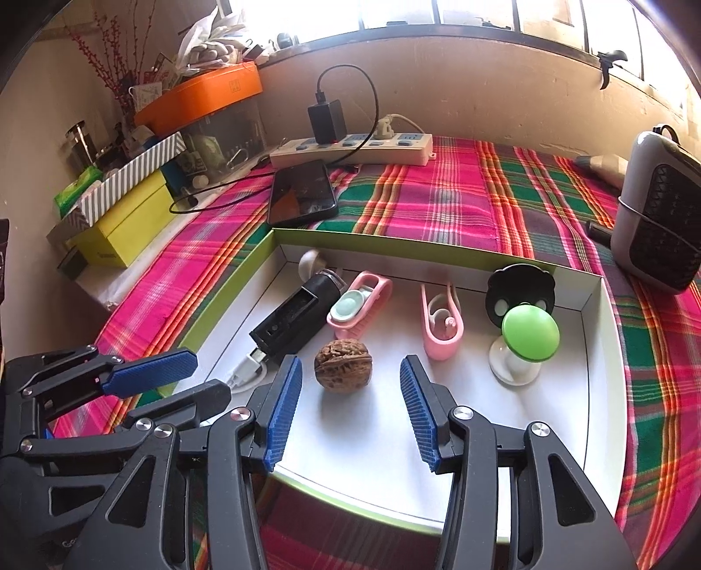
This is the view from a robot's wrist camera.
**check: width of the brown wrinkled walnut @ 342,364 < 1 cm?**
no

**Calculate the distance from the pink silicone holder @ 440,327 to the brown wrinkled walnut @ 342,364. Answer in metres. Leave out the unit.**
0.058

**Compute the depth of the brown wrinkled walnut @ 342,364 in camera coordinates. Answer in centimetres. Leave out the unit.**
12.8

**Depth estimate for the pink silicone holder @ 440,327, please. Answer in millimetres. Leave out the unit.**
144

